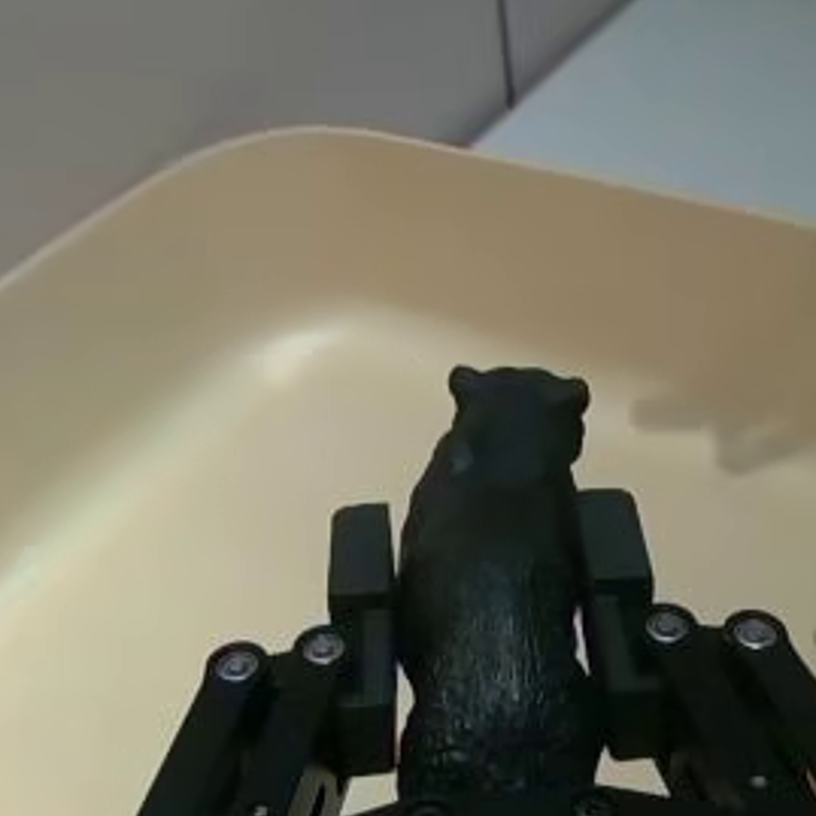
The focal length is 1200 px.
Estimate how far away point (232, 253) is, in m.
0.397
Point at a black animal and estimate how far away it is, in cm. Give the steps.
Position in the image: (489, 550)
Endpoints: (398, 582), (577, 582)
Size in pixels = 577 − 398 = 179 px
Physical size ≈ 2.4 cm
Distance = focal length × physical size ÷ size in pixels = 1200 × 2.4 ÷ 179 = 16.1 cm
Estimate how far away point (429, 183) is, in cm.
38.1
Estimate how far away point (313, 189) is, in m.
0.399
